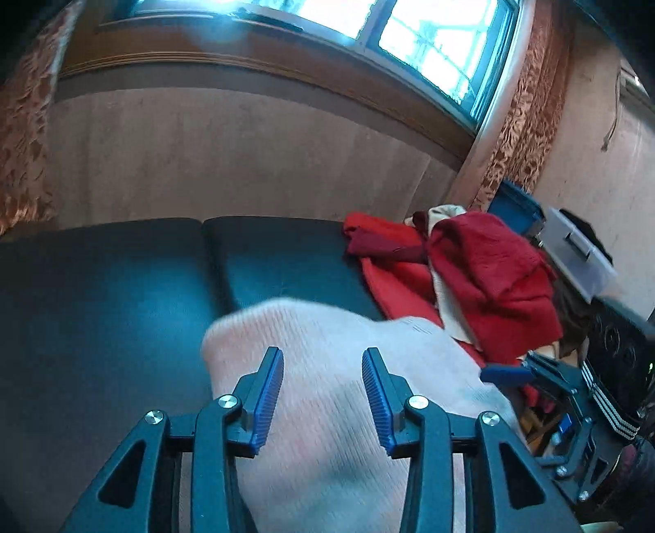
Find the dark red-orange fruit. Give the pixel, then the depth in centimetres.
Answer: no dark red-orange fruit visible
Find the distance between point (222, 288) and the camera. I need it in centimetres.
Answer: 33.3
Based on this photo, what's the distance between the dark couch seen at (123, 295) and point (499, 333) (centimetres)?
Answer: 54.7
